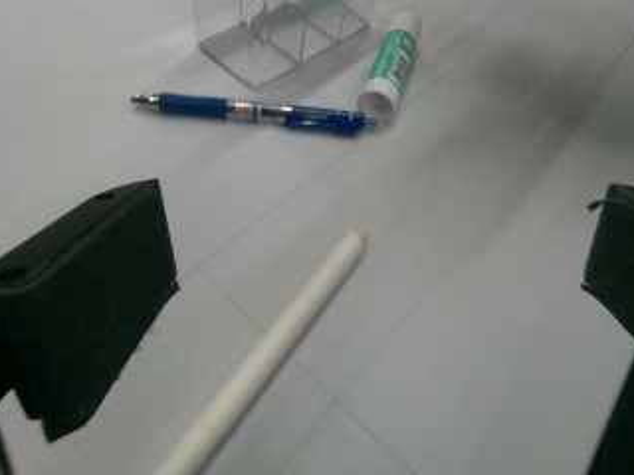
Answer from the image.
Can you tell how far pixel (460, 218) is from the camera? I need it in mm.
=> 253 mm
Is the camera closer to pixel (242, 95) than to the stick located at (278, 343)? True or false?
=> false
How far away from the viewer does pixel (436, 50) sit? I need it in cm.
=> 33.5 cm
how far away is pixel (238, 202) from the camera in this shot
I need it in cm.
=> 23.9 cm
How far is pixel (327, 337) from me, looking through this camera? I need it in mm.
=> 206 mm
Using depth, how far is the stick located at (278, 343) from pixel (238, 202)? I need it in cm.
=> 8.4 cm
